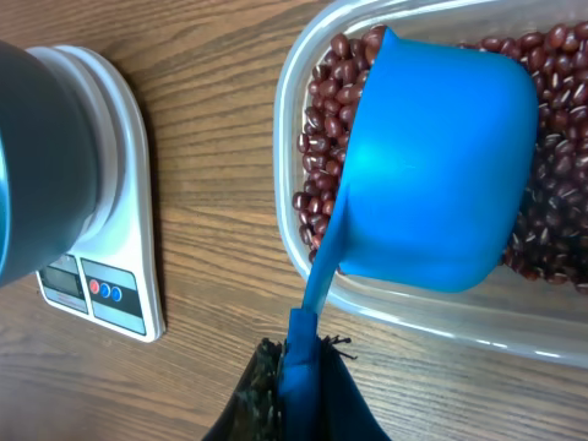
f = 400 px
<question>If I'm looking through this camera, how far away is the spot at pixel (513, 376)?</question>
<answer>0.190 meters</answer>
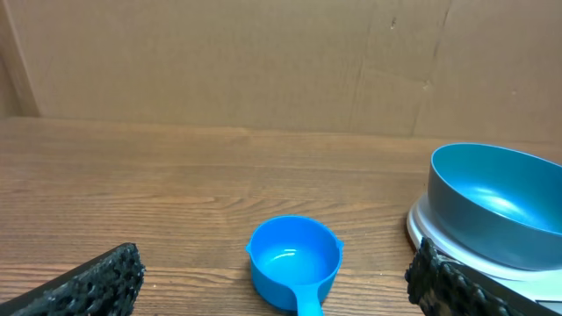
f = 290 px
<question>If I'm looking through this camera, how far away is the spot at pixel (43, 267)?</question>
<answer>0.286 meters</answer>
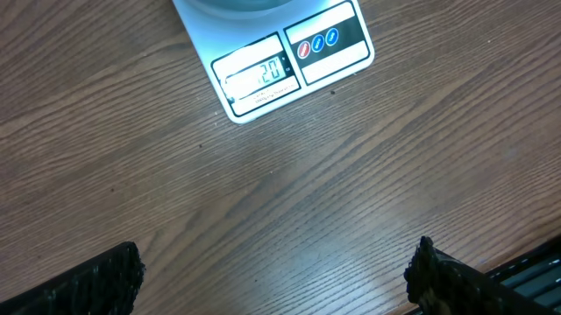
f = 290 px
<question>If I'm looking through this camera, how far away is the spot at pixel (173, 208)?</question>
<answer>0.290 meters</answer>
